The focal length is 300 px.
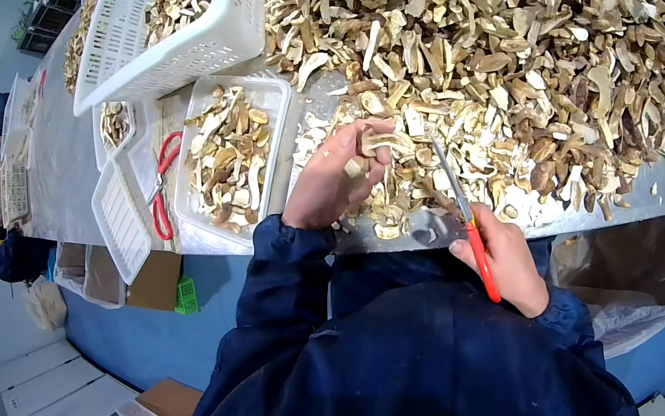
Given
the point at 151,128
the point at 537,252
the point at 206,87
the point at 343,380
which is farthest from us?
the point at 151,128

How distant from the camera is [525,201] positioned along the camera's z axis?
0.346 m

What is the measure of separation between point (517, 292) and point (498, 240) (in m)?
0.062

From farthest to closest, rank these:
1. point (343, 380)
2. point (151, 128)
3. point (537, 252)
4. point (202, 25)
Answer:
point (151, 128), point (537, 252), point (202, 25), point (343, 380)

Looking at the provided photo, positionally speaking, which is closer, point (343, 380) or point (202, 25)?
point (343, 380)

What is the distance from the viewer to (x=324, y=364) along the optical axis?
0.231m

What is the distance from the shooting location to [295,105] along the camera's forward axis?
0.438 metres

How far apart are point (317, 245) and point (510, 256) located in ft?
0.667

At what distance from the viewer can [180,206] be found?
0.512 meters

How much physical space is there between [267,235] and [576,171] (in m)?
0.409

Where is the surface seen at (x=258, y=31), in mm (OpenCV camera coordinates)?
(-131, -286, 416)

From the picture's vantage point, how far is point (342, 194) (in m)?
0.317

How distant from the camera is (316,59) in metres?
0.400

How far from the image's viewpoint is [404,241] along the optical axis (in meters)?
0.409

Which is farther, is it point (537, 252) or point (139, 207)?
point (139, 207)

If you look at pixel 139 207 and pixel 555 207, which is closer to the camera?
pixel 555 207

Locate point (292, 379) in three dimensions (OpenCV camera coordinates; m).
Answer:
(-0.038, 0.144, 0.220)

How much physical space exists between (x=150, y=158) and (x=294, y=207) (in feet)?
1.486

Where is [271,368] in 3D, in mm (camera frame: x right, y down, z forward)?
(-58, 143, 235)

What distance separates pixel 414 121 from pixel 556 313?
0.986ft

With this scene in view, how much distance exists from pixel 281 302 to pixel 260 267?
0.158ft

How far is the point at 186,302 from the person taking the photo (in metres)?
1.518

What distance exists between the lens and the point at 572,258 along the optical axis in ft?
2.720
